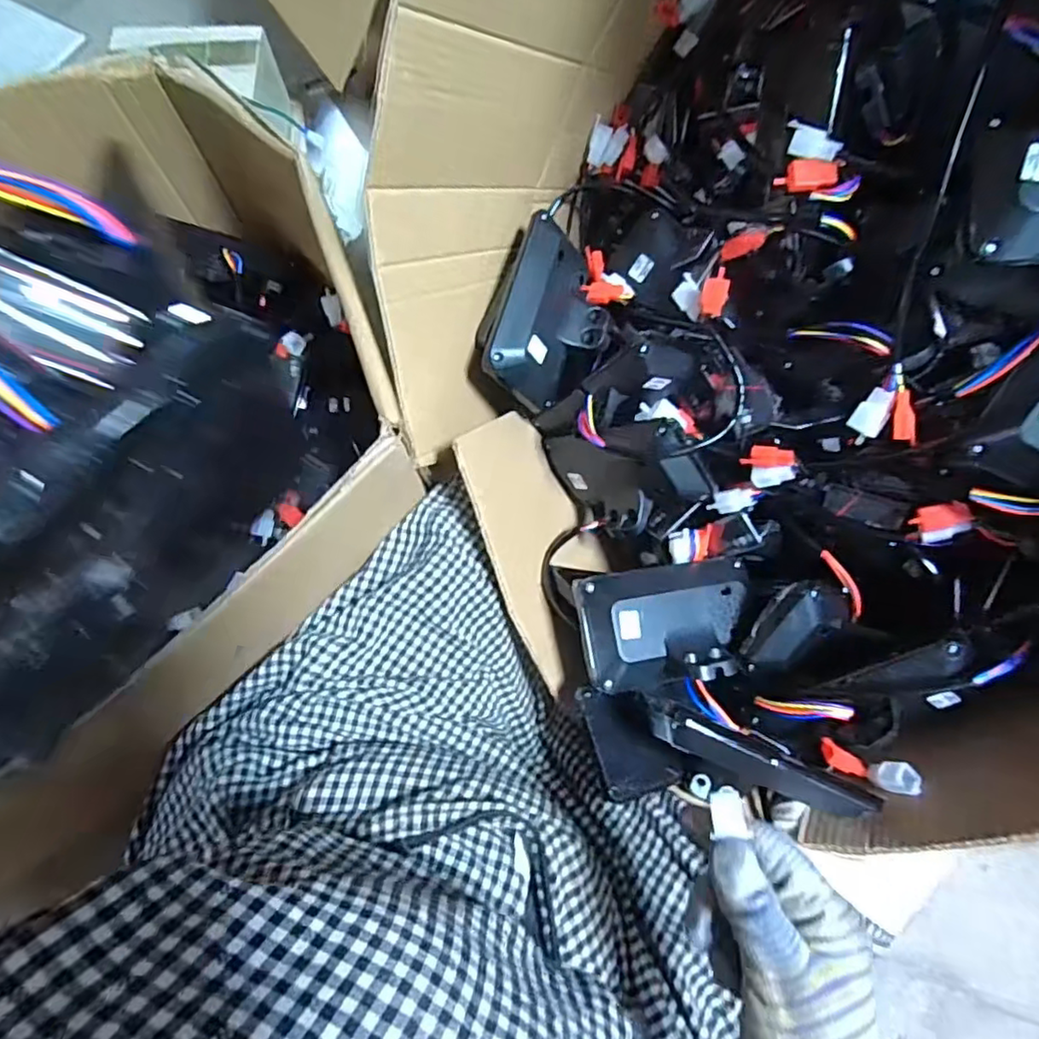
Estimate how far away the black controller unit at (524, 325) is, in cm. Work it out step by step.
Endpoints: (568, 239), (507, 393)
Real span ≈ 14.8 cm
Apparent span = sqrt((568 - 507)^2 + (393 - 239)^2) = 166 px
Focal length ≈ 620 px
Distance = focal length * real span / apparent span = 620 * 14.8 / 166 = 55.3 cm
